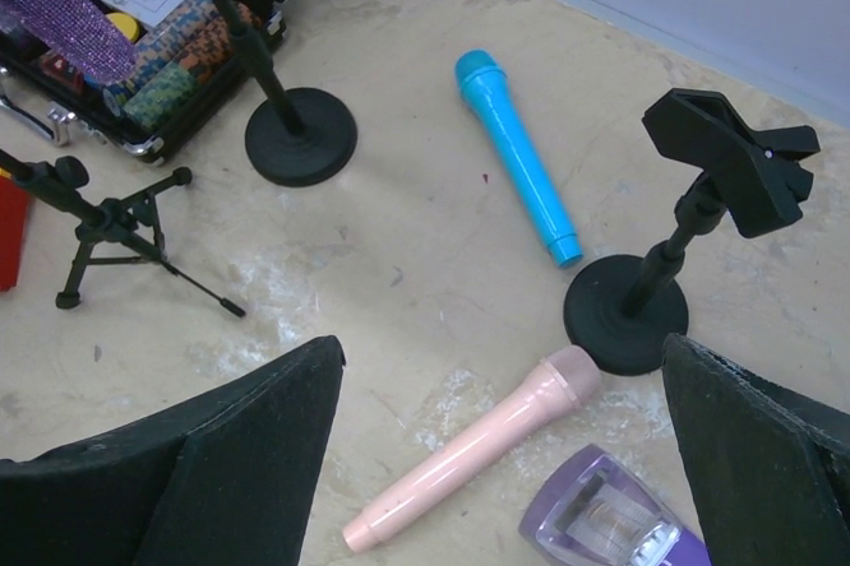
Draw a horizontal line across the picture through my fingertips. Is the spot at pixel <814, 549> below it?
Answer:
Yes.
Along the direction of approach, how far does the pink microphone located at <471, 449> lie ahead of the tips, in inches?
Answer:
The pink microphone located at <471, 449>: 4.6 in.
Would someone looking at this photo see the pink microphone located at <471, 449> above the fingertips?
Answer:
No.
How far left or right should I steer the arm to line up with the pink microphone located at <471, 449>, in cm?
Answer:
Roughly 2.4 cm to the left.
